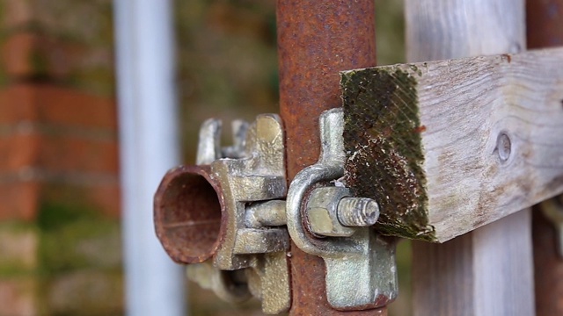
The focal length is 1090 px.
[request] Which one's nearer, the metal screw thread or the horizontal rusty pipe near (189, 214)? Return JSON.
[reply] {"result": "metal screw thread"}
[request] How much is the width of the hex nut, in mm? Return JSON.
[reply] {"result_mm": 24}
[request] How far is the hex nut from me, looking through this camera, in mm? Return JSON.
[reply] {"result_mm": 548}
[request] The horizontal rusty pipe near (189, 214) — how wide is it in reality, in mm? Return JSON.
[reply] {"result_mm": 41}
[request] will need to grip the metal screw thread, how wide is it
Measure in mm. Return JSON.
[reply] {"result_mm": 14}
